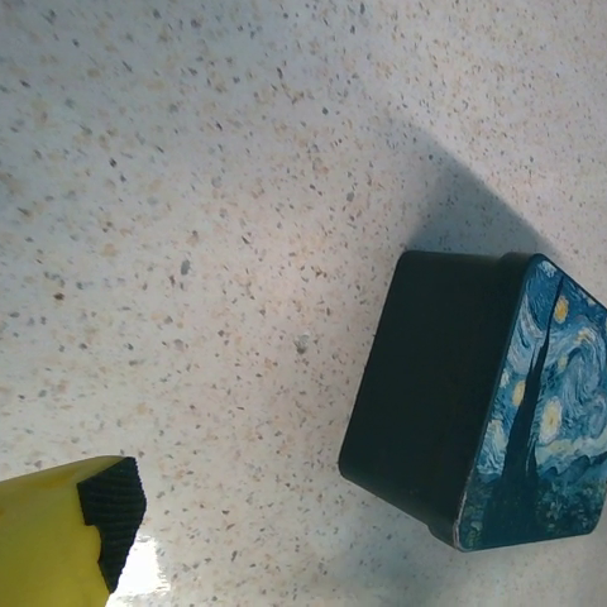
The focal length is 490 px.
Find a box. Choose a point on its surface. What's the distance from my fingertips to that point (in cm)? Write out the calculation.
Where the fingertips would meet: pixel (379, 483), depth ≈ 9.3 cm
Box: pixel (487, 423), depth ≈ 19.8 cm
Forward = object depth - fingertip depth = 19.8 - 9.3 = 10.5 cm
Right of the fingertips ≈ 4.5 cm
Down from the fingertips ≈ 1.4 cm
Total distance = √(forward² + right² + down²) = √(10.5² + 4.5² + 1.4²) = 11.5 cm
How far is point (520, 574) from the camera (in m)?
0.414
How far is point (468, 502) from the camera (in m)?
0.195
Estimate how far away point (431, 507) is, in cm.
20.1
